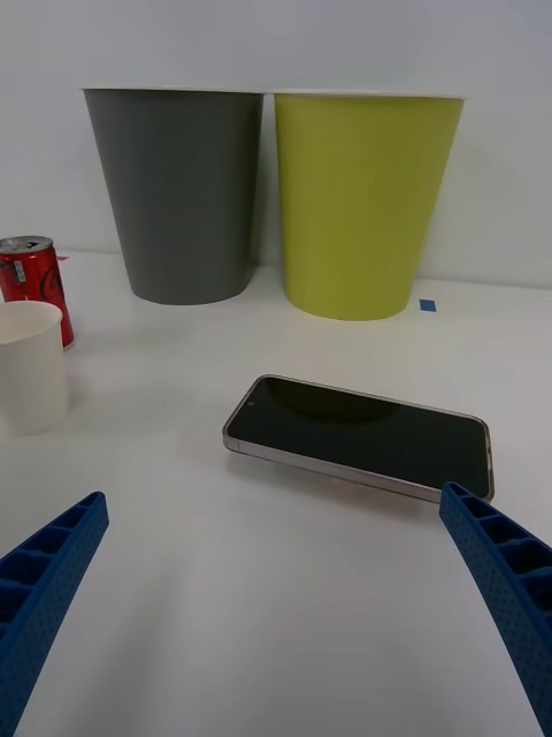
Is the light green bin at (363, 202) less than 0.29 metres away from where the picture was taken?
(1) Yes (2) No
2
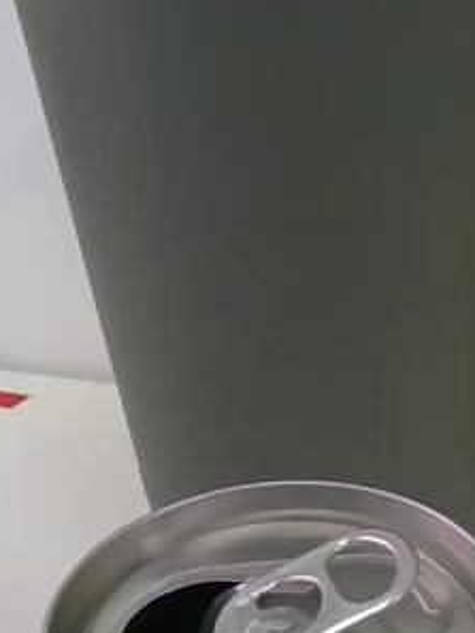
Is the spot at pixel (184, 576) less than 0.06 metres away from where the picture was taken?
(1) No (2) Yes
1
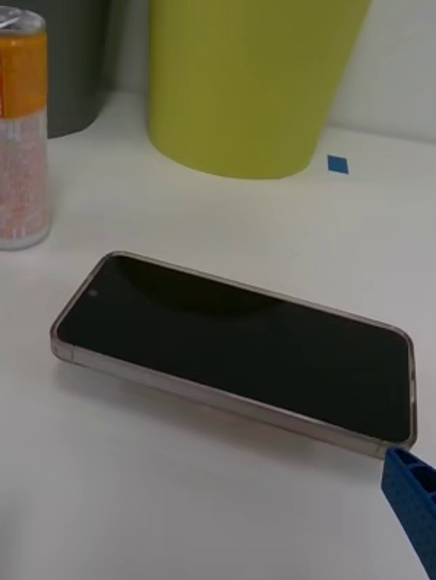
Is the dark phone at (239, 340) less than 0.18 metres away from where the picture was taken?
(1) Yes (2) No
2
